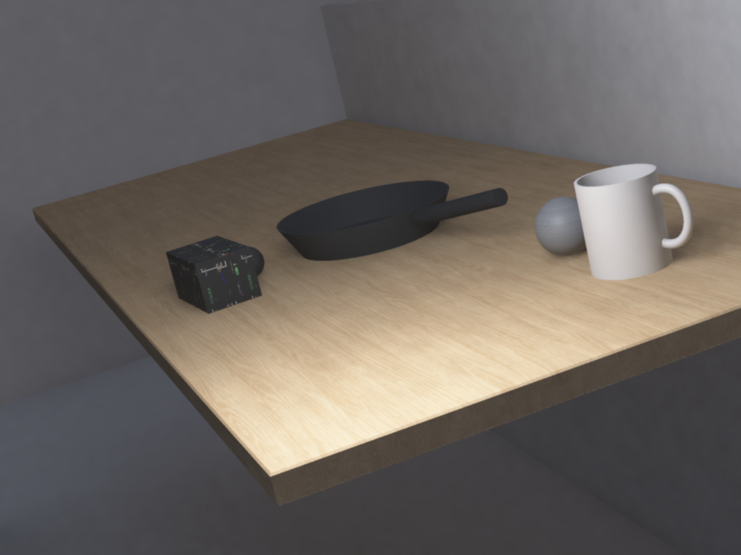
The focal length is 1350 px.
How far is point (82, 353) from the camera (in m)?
3.81
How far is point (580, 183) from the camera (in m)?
1.42
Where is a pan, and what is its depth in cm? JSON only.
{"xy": [375, 210], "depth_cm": 192.6}
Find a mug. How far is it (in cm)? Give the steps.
Position in the image: (628, 221)
Endpoints: (583, 230), (691, 208)
Span in pixels = sqrt((691 - 583)**2 + (230 - 208)**2) = 110 px
True span ~ 11.1 cm
Distance from the camera = focal length * true span / span in pixels = 1350 * 11.1 / 110 = 136.2 cm
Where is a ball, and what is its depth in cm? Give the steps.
Position in the image: (560, 227)
Endpoints: (552, 199), (564, 255)
Span in pixels = sqrt((564 - 552)**2 + (255 - 199)**2) = 57 px
True span ~ 6.4 cm
Distance from the camera = focal length * true span / span in pixels = 1350 * 6.4 / 57 = 151.6 cm
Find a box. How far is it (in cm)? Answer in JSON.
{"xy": [214, 274], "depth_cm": 163.9}
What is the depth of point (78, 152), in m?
3.72
